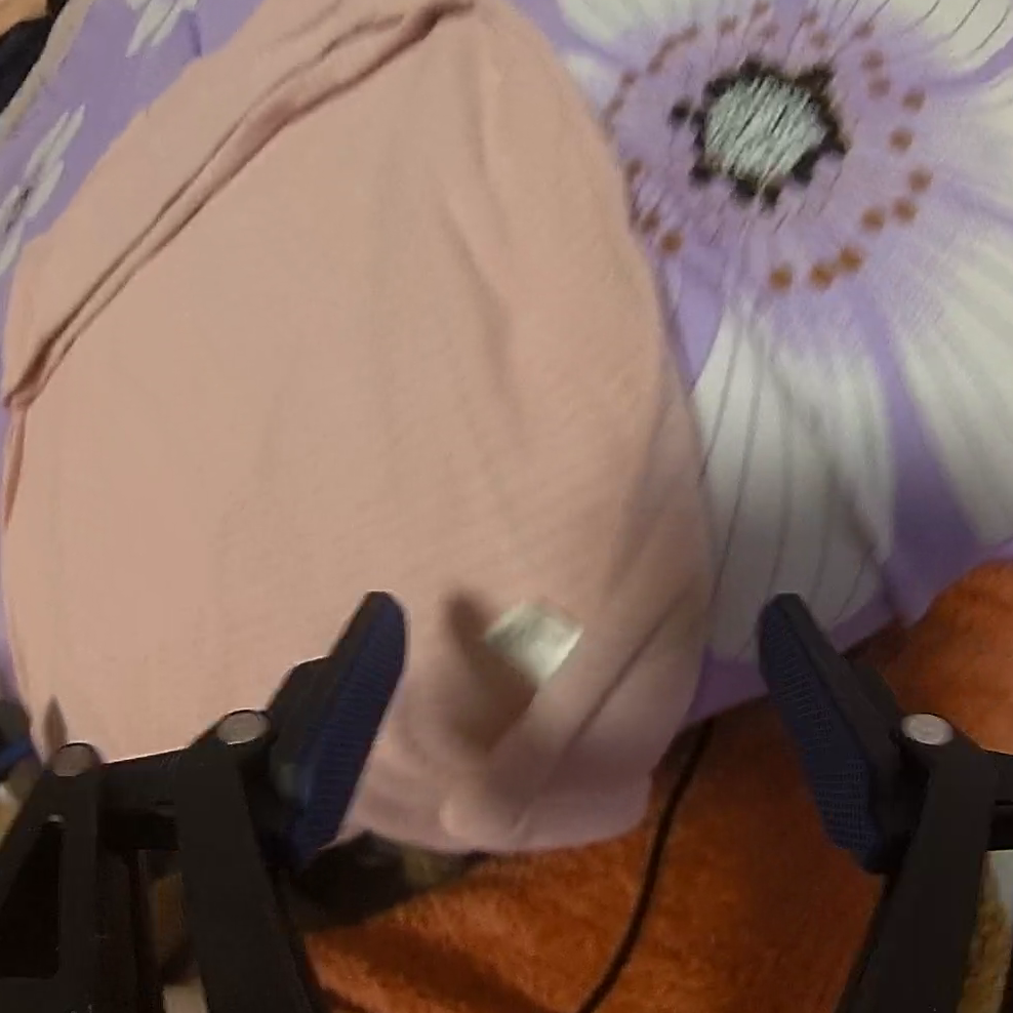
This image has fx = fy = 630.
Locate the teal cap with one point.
This photo doesn't show any teal cap.
